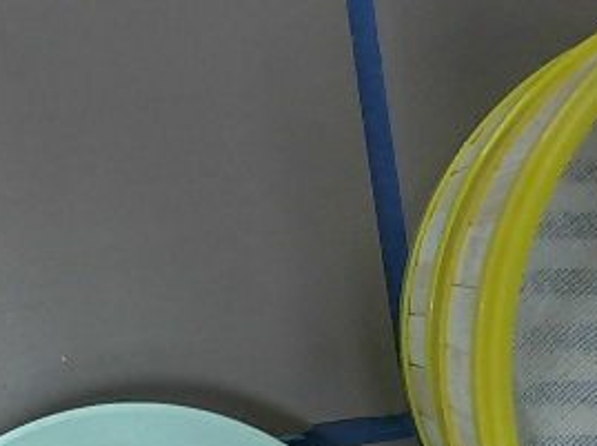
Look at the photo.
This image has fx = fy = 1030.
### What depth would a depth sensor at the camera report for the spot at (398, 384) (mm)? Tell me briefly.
Close to 386 millimeters.

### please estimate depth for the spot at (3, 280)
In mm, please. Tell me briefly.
The camera is 381 millimeters from the spot at (3, 280).

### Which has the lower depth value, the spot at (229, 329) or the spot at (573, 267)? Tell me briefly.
The closer one is the spot at (573, 267).

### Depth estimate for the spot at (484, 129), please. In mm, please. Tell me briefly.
Estimated at 370 millimeters.

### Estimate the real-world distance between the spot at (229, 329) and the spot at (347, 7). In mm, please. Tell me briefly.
It's about 128 millimeters.

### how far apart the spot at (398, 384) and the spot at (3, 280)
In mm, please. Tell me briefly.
Roughly 154 millimeters in a straight line.

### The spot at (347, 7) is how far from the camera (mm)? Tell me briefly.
I'd estimate 397 millimeters.

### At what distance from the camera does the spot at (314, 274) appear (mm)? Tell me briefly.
About 388 millimeters.

